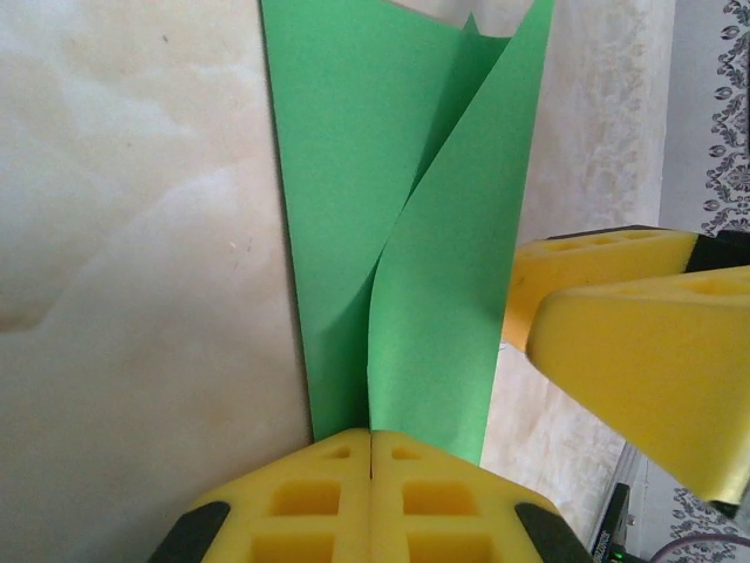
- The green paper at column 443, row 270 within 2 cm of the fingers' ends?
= no
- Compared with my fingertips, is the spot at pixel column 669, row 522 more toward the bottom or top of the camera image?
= bottom
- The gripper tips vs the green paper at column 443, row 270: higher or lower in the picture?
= lower
